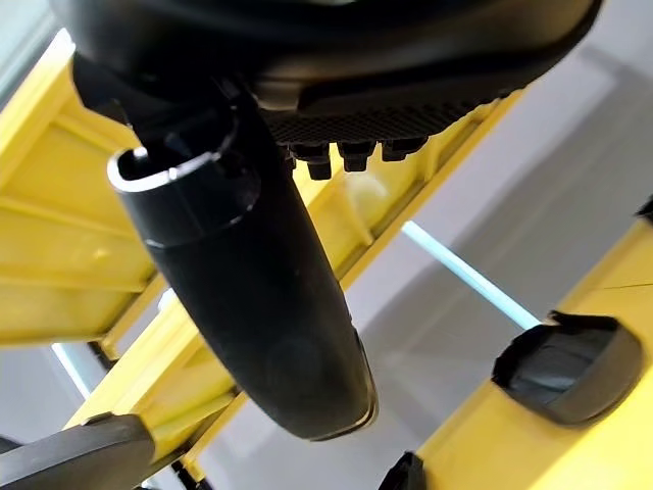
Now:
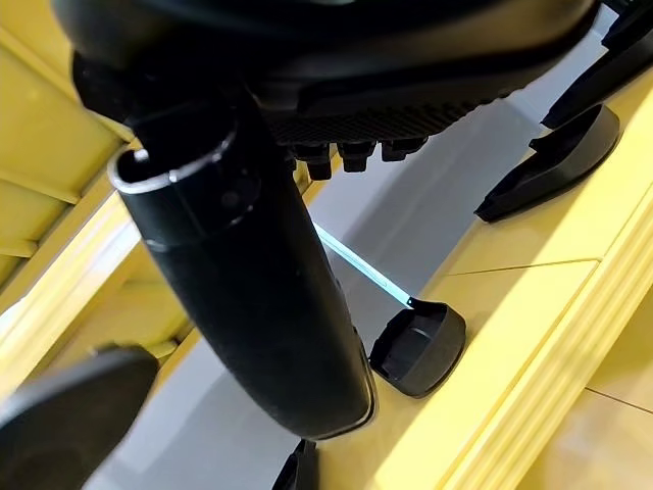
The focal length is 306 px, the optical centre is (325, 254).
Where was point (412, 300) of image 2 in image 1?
[556, 314]
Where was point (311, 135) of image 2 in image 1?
on the gripper
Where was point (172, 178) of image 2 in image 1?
on the gripper
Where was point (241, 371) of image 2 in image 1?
on the gripper
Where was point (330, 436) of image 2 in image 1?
on the gripper
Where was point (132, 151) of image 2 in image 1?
on the gripper
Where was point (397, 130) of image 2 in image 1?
on the gripper
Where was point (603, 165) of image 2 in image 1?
out of view
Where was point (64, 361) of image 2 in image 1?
hidden
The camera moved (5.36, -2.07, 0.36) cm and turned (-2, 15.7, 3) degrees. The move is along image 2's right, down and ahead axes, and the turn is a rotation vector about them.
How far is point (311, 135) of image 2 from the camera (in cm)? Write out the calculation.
Same point in image 1: it moves with the camera, so can't triangulate
Estimated depth ≈ 6.3 cm
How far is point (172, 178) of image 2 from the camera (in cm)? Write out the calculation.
Same point in image 1: it moves with the camera, so can't triangulate
Estimated depth ≈ 4.4 cm
